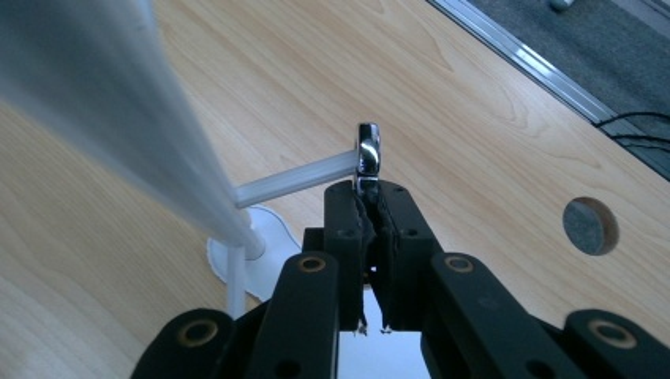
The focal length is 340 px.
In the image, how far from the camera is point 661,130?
44.11 inches

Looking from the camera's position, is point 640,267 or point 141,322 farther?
point 640,267

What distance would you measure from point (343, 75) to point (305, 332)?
27.2 centimetres

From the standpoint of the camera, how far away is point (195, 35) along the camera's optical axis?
0.961 ft

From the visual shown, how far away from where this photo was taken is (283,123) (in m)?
0.279

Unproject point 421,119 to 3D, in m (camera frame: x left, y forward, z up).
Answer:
(-0.074, 0.293, 0.060)

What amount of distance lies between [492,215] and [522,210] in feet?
0.088

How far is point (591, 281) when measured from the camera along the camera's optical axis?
269 mm

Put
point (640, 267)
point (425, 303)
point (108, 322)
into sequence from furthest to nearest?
point (640, 267) → point (108, 322) → point (425, 303)

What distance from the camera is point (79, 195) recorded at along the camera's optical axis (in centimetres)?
24.8

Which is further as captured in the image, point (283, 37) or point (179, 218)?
point (283, 37)

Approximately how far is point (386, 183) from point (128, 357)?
0.217 metres

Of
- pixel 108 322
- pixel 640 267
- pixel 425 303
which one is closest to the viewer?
pixel 425 303

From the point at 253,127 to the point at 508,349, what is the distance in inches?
10.01

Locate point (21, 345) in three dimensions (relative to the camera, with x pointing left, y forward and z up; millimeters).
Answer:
(200, 219, -100)

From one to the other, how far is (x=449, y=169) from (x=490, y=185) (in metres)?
0.036

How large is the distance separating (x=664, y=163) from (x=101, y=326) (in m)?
1.488

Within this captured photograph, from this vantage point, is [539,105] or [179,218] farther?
[539,105]

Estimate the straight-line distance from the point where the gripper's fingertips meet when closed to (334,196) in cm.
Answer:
1.2

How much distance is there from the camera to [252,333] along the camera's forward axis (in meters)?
0.064

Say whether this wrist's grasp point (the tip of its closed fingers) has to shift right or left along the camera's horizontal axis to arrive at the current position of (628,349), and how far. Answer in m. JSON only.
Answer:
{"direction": "right", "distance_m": 0.036}

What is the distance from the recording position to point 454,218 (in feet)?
0.890

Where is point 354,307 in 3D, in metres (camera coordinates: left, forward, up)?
(-0.005, 0.080, -0.028)

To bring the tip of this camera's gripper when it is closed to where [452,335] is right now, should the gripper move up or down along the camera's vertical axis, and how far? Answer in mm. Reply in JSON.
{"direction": "down", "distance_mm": 19}

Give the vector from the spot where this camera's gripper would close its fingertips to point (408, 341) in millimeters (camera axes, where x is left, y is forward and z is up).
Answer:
(-41, 118, -96)

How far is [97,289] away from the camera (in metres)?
0.232

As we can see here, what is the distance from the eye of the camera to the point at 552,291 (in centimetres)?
26.3
